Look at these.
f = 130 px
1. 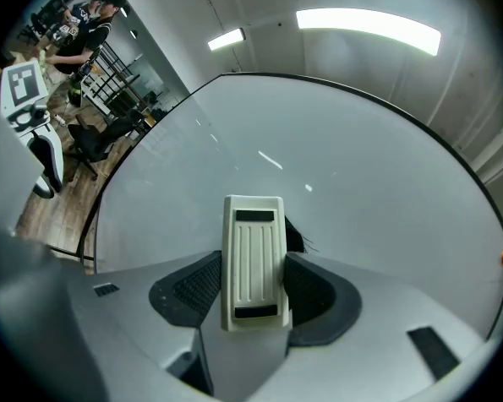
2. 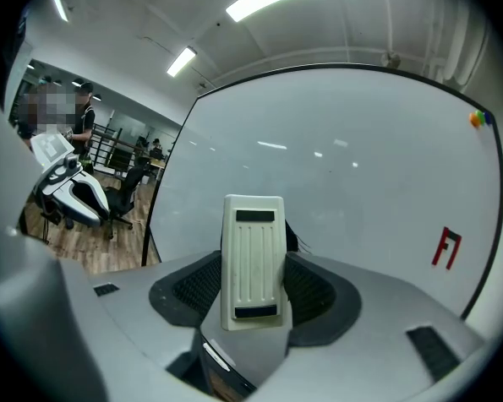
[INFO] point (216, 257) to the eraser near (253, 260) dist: 2.8cm
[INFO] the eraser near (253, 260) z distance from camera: 9.4cm
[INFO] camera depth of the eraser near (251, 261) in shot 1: 9.6cm
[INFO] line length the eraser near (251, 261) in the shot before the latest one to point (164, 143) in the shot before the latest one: 41.2cm
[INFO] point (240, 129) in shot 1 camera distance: 22.3cm
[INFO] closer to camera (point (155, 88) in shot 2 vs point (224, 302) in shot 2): point (224, 302) in shot 2
